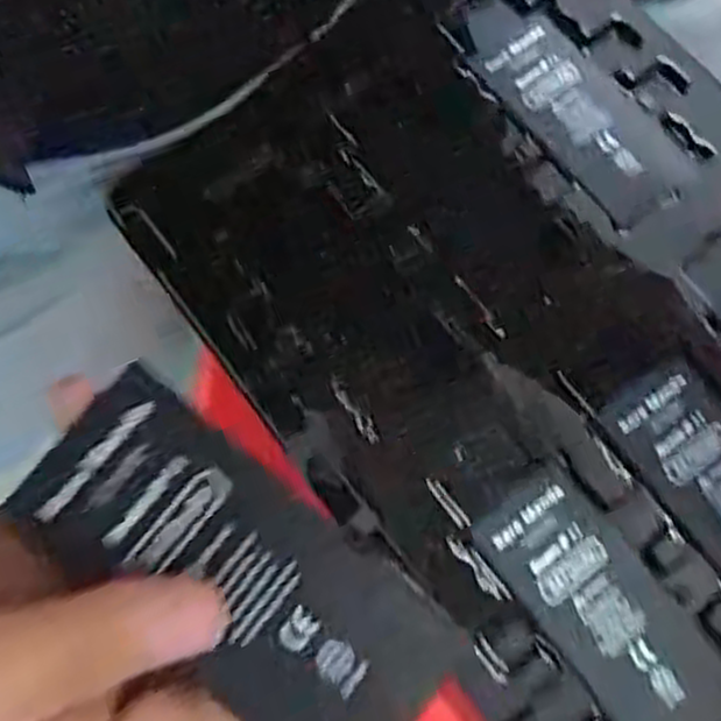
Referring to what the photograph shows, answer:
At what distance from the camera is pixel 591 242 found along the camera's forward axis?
1.147ft

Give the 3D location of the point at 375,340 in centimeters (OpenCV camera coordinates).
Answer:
(0.6, -0.8, 35.3)

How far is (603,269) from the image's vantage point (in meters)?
0.35

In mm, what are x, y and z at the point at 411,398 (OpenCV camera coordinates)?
(20, 14, 348)

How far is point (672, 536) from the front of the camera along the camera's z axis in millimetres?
318

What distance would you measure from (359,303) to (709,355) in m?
0.14

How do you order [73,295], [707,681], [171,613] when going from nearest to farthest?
1. [171,613]
2. [707,681]
3. [73,295]

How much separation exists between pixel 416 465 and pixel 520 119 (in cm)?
14.8

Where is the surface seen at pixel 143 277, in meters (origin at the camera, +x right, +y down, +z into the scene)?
(-0.111, -0.044, 0.480)

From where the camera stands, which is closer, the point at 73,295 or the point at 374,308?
the point at 374,308

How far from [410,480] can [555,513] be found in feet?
0.18

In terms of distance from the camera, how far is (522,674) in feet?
1.04

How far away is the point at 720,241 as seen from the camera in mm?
338

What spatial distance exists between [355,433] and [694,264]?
146 millimetres

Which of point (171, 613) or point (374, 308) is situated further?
point (374, 308)

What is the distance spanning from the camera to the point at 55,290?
0.46m

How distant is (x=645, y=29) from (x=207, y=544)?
0.28 m

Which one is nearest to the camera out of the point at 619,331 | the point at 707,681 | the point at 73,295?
the point at 707,681

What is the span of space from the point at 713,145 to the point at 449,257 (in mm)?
117

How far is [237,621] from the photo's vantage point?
0.679 ft

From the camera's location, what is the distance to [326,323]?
356mm

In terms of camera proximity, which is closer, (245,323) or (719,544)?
(719,544)

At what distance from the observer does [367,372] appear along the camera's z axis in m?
0.35
